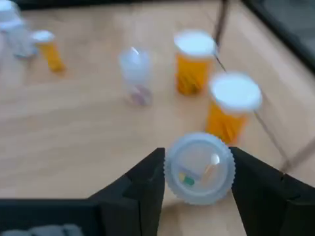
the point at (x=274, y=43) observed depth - 43 cm
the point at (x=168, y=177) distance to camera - 10 cm
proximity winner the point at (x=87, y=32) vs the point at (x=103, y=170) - The point at (x=103, y=170)
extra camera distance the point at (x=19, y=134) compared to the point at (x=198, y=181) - 15 cm
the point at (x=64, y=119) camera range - 26 cm
